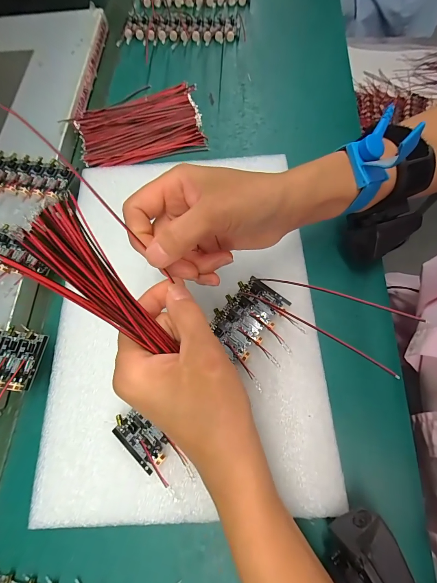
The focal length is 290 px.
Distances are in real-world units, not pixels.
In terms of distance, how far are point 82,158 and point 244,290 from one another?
241mm

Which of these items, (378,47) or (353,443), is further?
(378,47)

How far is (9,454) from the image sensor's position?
0.736 ft

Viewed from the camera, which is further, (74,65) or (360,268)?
(74,65)

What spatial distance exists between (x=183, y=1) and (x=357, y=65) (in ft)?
1.753

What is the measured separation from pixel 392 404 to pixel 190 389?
0.192 m

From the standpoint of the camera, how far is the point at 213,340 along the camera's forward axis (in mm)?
144

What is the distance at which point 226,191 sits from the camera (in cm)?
15.7

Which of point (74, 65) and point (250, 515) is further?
point (74, 65)

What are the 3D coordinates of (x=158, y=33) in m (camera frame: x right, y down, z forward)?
(-0.083, -0.360, 0.399)

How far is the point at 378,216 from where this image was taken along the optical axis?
231mm

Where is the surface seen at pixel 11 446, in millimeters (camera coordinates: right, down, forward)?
(-165, 123, 227)

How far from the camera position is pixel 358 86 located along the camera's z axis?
639 mm

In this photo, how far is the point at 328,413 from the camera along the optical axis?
0.688 ft

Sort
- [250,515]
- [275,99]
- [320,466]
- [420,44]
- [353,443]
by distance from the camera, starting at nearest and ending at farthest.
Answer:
[250,515] < [320,466] < [353,443] < [275,99] < [420,44]

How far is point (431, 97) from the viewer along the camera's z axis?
66.0 centimetres

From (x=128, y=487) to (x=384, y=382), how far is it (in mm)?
216

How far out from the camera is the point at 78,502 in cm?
19.9

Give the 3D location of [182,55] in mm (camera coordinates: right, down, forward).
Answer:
(-49, -320, 386)

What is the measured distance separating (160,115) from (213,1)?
252 millimetres

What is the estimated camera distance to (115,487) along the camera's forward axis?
0.201 meters

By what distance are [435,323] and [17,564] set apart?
0.341 m

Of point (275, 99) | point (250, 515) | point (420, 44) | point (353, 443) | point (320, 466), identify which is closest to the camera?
point (250, 515)
